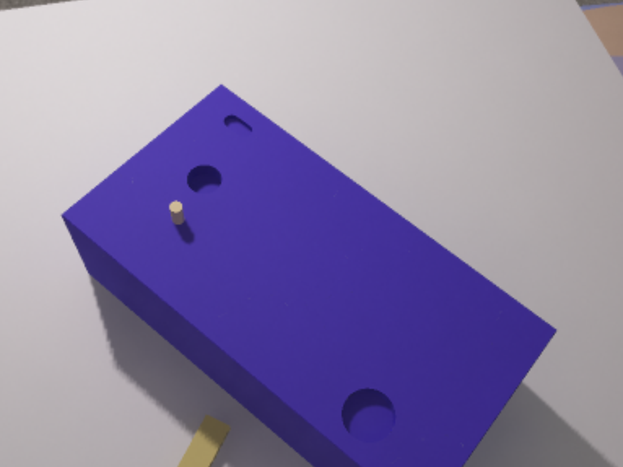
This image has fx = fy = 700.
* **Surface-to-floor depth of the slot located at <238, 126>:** 3 mm
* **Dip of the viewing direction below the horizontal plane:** 61°
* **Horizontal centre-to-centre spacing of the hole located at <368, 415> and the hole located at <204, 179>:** 144 mm
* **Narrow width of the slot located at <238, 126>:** 9 mm
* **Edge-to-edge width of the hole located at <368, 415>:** 24 mm
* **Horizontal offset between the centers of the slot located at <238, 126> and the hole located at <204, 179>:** 38 mm
